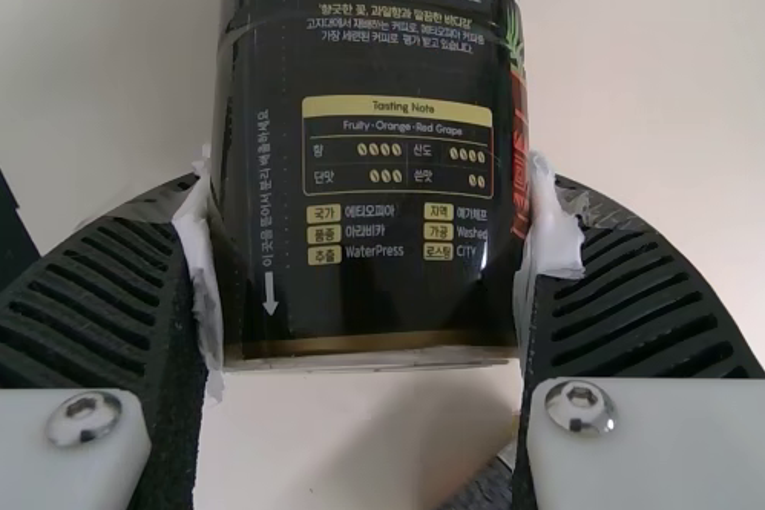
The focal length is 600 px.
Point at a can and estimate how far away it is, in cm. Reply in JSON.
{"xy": [371, 219], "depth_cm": 9.2}
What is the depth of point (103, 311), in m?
0.081
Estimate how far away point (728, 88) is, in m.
0.243
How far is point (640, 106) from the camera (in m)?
0.228
